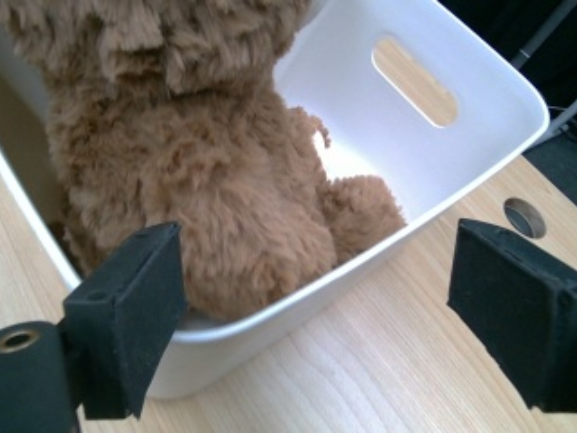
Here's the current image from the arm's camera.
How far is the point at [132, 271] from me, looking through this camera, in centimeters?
7 cm
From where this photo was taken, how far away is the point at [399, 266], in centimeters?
32 cm
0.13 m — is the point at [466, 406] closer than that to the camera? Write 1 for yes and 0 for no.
0
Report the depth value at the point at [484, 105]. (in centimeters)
26 cm
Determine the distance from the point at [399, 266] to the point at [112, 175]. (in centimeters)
24 cm
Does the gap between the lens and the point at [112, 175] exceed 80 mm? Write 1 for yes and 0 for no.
1
